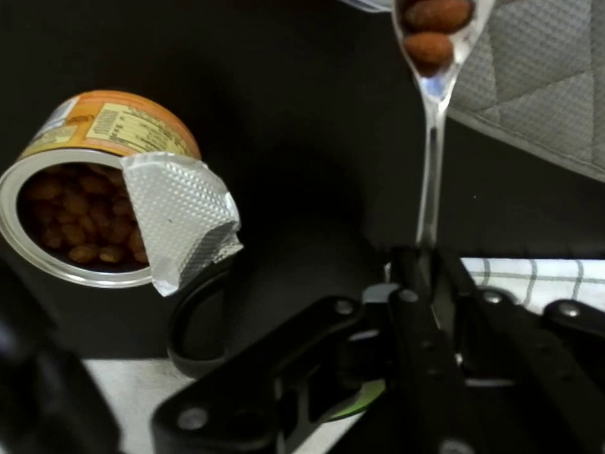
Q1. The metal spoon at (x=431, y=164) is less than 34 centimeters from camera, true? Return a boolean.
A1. True

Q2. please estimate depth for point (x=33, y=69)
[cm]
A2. 24.1 centimeters

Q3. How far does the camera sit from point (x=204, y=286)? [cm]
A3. 30.9 centimeters

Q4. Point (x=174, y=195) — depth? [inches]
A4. 8.5 inches

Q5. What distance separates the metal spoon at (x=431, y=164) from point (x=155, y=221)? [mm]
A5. 129 millimeters

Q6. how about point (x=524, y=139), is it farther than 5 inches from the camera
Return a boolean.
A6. True

